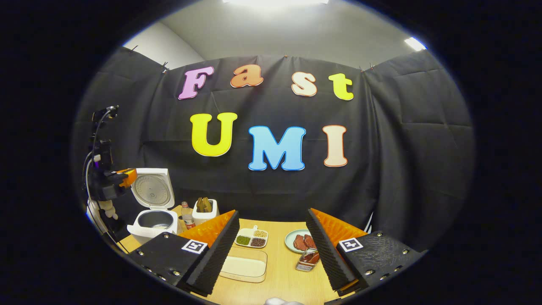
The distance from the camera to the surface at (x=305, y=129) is 831 mm.
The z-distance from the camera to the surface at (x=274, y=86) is 825 mm.
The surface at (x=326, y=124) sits 839 mm from the camera.
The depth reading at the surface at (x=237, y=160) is 812 mm.
